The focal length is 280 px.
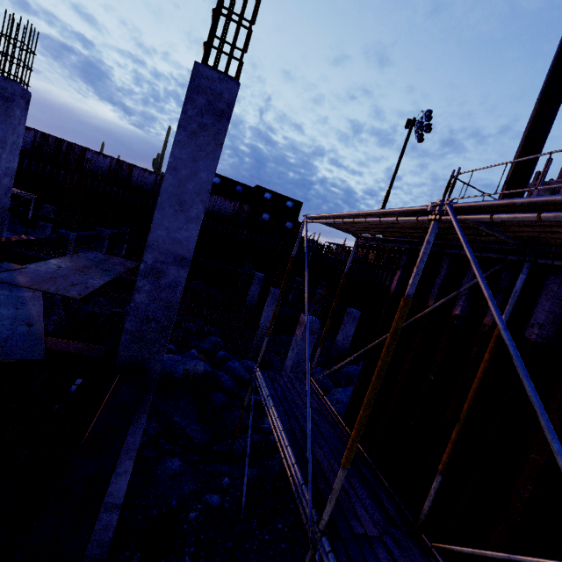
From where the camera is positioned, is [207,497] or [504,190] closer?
[504,190]

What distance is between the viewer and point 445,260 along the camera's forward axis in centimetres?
462

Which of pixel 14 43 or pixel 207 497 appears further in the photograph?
pixel 14 43

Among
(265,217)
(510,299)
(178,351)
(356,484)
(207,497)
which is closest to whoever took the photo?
(510,299)

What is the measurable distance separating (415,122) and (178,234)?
22495 millimetres

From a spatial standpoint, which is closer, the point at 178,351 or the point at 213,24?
the point at 213,24

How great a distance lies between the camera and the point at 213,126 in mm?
3721

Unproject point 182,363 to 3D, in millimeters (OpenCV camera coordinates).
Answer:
(-3513, 2920, 9992)

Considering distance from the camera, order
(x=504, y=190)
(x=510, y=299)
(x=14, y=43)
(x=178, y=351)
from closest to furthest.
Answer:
1. (x=510, y=299)
2. (x=504, y=190)
3. (x=14, y=43)
4. (x=178, y=351)

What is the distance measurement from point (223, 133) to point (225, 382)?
966 centimetres

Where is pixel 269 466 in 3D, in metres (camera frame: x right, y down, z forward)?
(-0.28, 4.36, 6.60)

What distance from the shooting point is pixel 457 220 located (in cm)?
260

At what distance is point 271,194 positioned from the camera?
109ft

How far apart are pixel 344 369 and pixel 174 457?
384 inches

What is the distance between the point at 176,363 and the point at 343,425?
6.58 meters

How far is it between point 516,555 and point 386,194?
72.4 feet

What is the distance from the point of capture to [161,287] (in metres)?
3.93

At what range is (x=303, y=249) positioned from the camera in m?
30.6

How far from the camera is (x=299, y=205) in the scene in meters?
34.5

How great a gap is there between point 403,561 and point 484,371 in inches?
95.7

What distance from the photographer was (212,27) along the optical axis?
11.7 feet

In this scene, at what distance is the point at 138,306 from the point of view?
3.90 metres

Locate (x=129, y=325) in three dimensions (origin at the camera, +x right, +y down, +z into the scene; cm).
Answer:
(-211, 62, 392)
